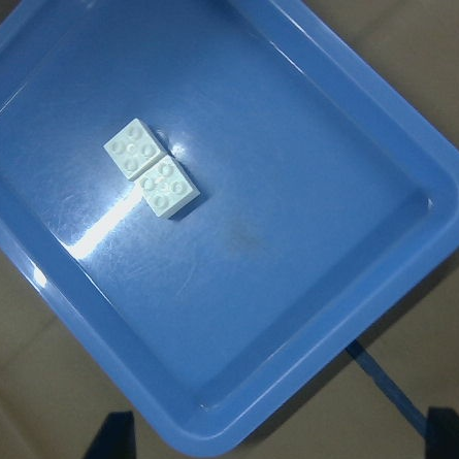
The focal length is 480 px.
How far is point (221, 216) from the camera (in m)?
0.34
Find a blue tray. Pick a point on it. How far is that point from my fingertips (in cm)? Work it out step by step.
Where the fingertips would meet: pixel (278, 423), depth ≈ 16.0 cm
Blue tray: pixel (335, 198), depth ≈ 32.8 cm
Ahead = object depth - fingertip depth = 32.8 - 16.0 = 16.8 cm
Right of the fingertips ≈ 5.1 cm
Down from the fingertips ≈ -9.2 cm
Distance = √(ahead² + right² + down²) = √(16.8² + 5.1² + (-9.2)²) = 19.8 cm
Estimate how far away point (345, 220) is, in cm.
32.7
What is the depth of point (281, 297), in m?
0.33
